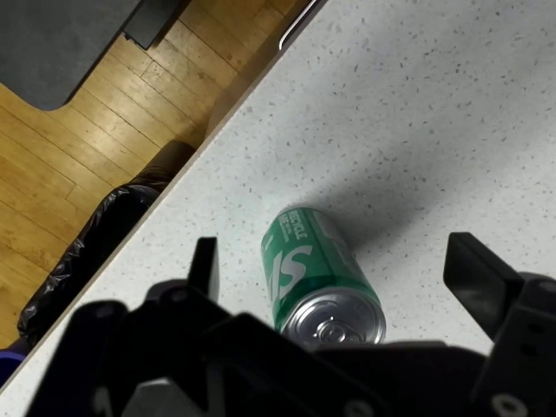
The distance from the camera to the green can located at 312,254 is 23.6 cm.
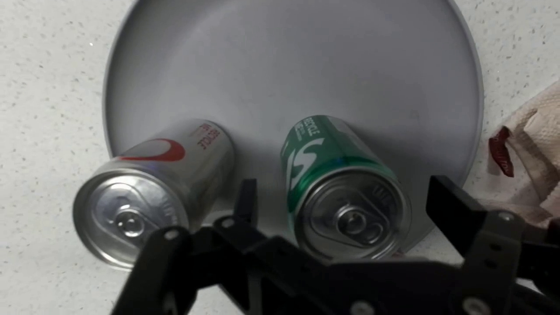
The distance from the camera to pixel 420,19 is 21.4 cm.
